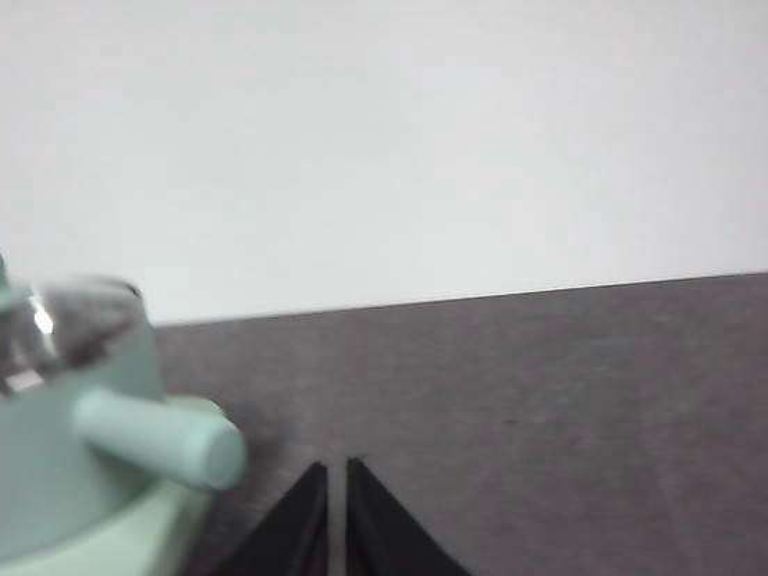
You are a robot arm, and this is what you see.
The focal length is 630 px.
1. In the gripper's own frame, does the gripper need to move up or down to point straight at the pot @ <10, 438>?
The gripper should go down.
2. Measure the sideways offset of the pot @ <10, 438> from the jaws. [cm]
That's 14.6 cm left.
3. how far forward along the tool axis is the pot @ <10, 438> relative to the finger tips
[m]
Around 0.143 m to go.
